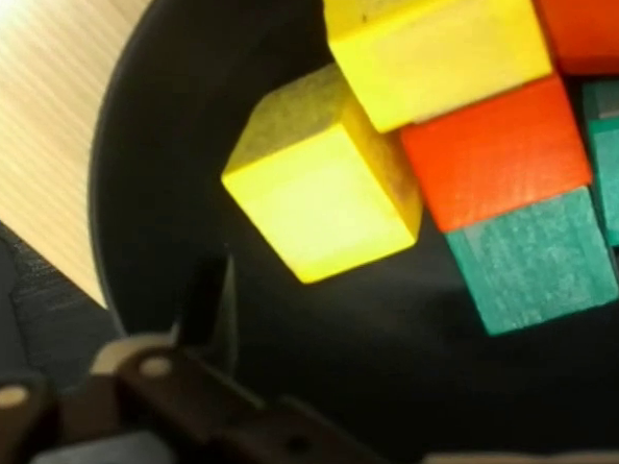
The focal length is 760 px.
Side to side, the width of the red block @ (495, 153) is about 3 cm.
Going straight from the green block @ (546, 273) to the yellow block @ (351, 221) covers 5 cm.
